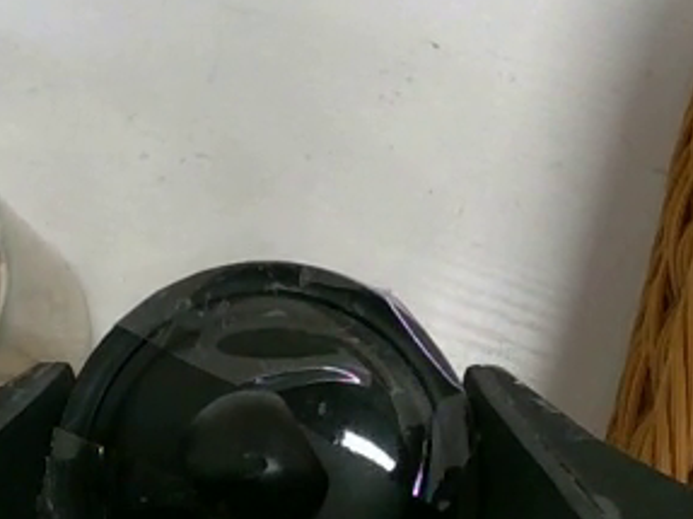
sensor-to-point (278, 368) distance (centimetres) = 13.3
real distance point (431, 351) to point (201, 71) (centimetres) = 15.2
depth reading for point (49, 49) (centimetres) = 26.7
camera-to-point (269, 312) distance (centimetres) = 13.8
range point (278, 368) to point (247, 160) (centimetres) = 13.8
lens-to-point (196, 392) distance (centimetres) = 13.0
